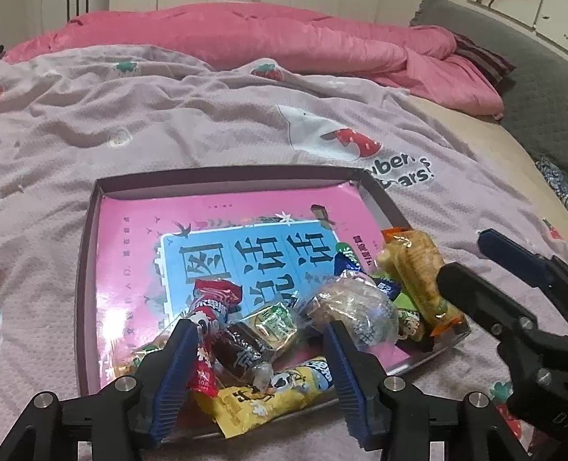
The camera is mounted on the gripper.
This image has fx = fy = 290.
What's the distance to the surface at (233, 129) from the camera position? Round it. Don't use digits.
thirty-seven centimetres
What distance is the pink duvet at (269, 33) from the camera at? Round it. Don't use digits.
sixty centimetres
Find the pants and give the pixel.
not in the image
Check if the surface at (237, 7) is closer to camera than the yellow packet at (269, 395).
no
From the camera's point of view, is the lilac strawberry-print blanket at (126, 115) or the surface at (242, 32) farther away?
the surface at (242, 32)
